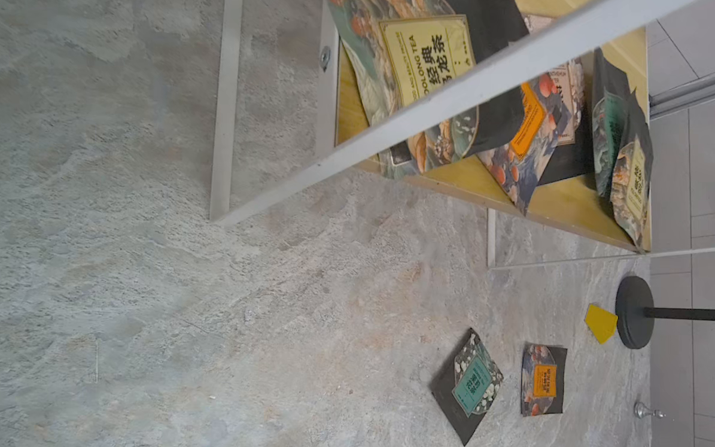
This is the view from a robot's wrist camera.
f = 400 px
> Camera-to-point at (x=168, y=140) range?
I'd estimate 28.0 cm.
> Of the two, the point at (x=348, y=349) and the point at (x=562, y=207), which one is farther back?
The point at (x=348, y=349) sits farther back.
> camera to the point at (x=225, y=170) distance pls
Approximately 29.2 cm.
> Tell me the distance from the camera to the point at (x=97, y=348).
Maybe 24.3 cm.
